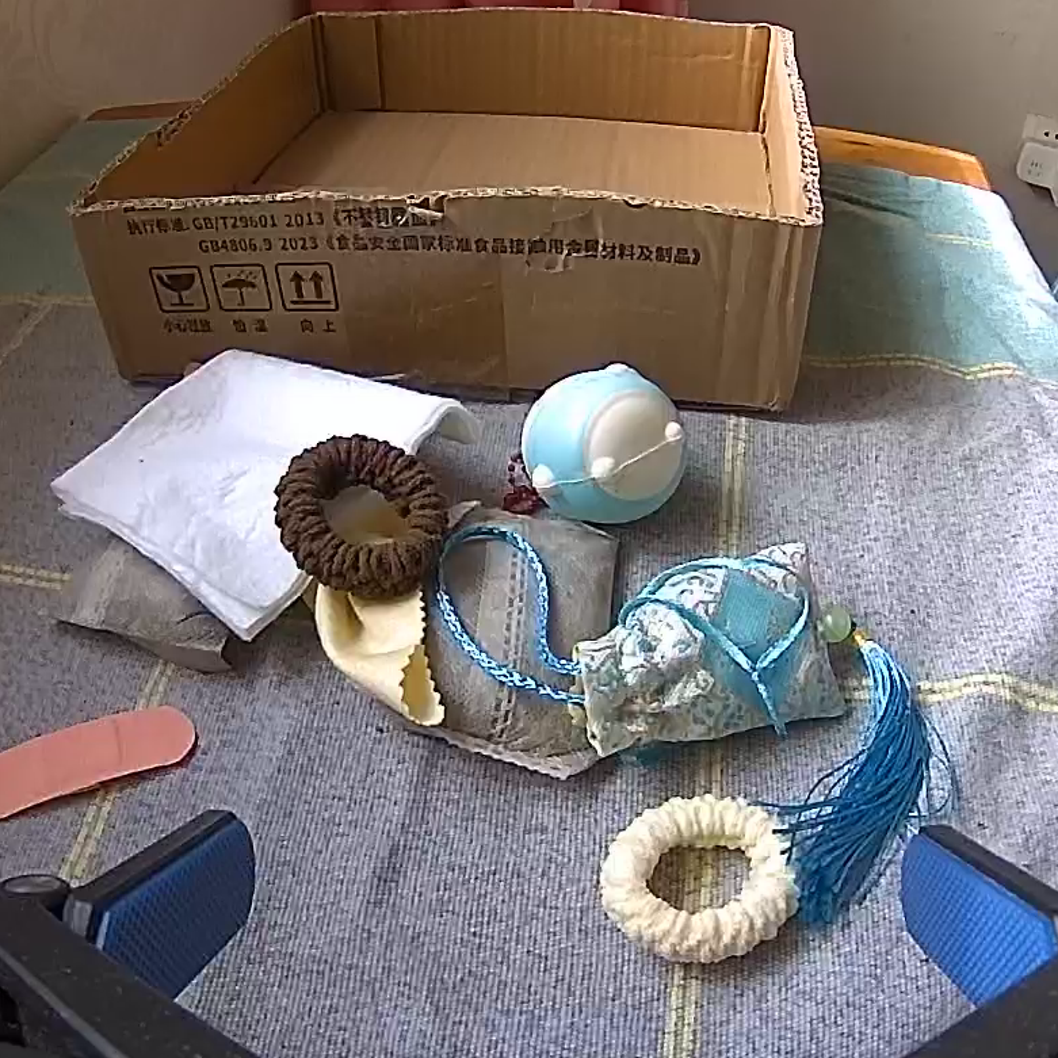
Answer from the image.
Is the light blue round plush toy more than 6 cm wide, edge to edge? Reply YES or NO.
NO
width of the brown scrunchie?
About 4.5 cm
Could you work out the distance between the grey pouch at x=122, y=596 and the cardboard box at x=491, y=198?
About 15.8 cm
